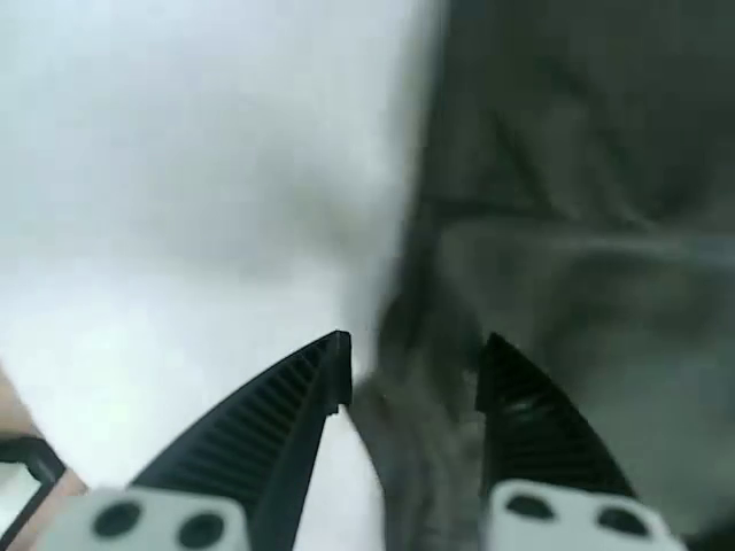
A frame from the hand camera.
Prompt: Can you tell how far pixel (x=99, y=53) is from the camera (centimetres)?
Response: around 12.3 cm

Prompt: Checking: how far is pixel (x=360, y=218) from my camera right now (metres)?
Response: around 0.142 m

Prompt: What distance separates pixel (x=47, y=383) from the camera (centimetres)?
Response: around 15.8 cm

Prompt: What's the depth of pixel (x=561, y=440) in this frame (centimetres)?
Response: around 9.3 cm

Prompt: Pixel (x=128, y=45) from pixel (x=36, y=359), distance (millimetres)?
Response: around 95 mm

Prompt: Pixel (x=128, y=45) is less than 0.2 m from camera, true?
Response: yep

